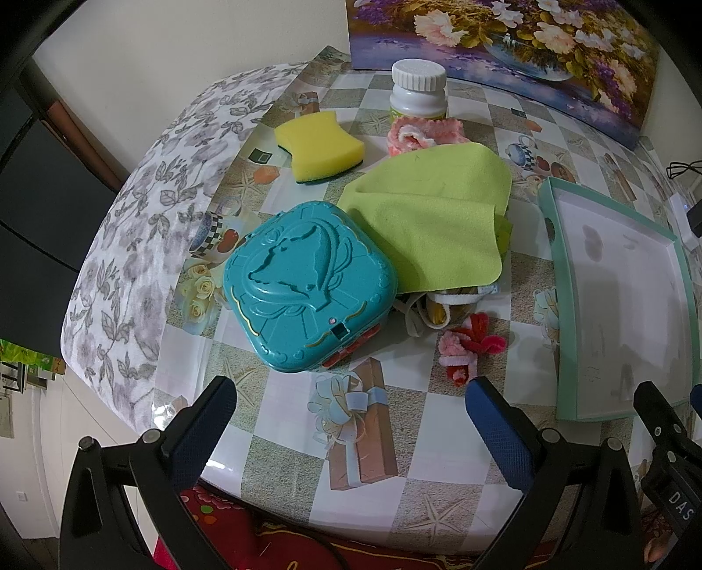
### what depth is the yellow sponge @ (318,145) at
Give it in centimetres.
23.9 cm

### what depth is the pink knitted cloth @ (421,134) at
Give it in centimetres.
17.9 cm

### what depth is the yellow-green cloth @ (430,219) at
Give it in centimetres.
13.1 cm

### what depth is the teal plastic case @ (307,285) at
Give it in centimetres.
12.6 cm

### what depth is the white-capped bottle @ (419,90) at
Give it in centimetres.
17.9 cm

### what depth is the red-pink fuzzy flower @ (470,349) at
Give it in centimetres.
17.2 cm

